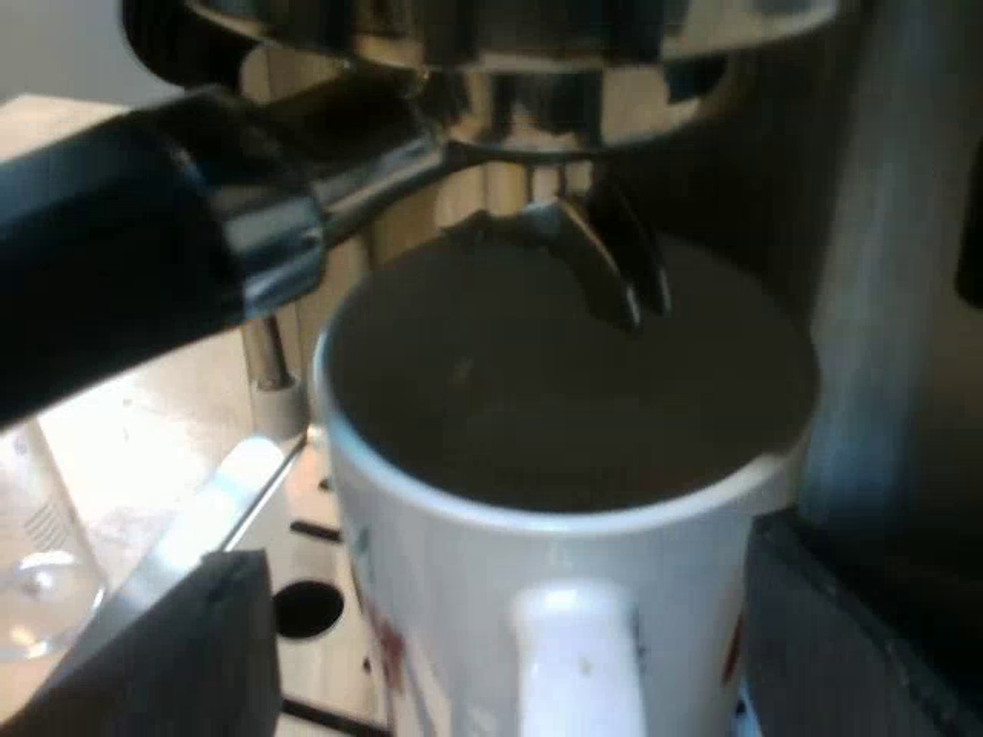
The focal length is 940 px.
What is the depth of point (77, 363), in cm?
9.7
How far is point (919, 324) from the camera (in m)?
0.178
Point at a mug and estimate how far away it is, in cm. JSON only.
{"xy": [555, 475], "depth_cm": 13.3}
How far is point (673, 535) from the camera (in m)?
0.127
